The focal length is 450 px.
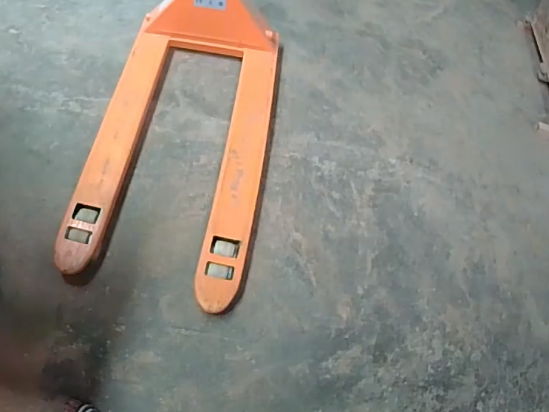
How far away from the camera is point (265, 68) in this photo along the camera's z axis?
2.09 meters

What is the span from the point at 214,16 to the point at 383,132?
0.98 meters

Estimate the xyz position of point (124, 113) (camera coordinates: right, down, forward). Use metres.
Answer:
(-0.635, -0.397, 1.833)

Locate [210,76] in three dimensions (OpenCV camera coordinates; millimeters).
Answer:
(-290, -609, 2080)

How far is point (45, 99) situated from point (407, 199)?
177.4 cm

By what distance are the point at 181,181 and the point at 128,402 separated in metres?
0.90

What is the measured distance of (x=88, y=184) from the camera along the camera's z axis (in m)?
1.65

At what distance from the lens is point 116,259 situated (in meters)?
1.63

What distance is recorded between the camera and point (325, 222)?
188.2 cm

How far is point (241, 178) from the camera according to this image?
177.9 centimetres

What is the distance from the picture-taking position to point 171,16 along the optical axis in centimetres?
201.5

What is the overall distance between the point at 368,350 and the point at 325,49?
1534 millimetres

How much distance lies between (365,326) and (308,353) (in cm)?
25.9

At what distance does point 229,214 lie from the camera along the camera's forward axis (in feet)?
5.59

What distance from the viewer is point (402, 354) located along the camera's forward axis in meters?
1.72

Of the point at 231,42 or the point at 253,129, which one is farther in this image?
the point at 231,42

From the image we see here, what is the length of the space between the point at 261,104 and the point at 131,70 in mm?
633

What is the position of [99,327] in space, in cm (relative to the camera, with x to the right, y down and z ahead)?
(-59.9, 44.6, 149.4)

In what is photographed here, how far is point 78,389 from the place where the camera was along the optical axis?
54.94 inches
